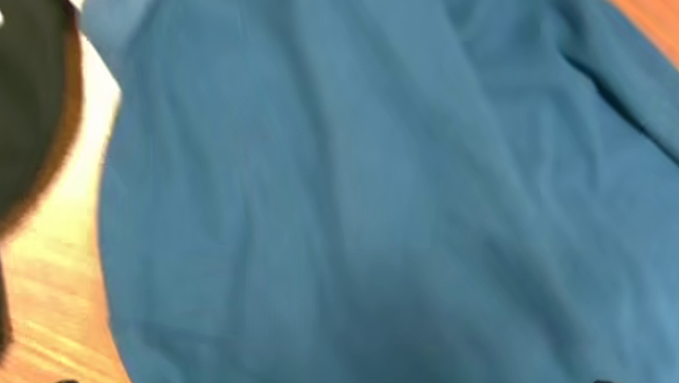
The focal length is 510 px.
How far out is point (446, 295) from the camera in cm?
38.6

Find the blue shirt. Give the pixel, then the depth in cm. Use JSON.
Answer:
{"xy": [434, 224], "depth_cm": 38.4}

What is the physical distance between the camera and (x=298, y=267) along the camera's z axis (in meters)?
0.35

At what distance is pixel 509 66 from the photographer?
40.4 cm

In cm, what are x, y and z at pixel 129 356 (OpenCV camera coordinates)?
(-13.6, 10.7, 32.4)

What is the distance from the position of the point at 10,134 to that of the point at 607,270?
0.45 meters

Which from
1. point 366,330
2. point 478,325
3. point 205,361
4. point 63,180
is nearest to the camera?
point 63,180

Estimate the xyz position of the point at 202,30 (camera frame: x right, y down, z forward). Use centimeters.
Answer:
(-9.0, -10.4, 34.1)

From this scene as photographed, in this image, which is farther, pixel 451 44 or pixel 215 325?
pixel 451 44

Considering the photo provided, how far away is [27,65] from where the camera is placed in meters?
0.29

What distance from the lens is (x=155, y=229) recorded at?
33.0 cm

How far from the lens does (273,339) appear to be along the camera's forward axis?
349mm

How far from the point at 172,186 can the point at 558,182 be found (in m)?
0.30

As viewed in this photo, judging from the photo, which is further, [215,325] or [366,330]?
[366,330]

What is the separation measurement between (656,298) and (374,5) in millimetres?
347

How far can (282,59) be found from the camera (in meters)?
0.35

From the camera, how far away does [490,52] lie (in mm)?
399

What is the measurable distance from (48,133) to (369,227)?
0.21 m
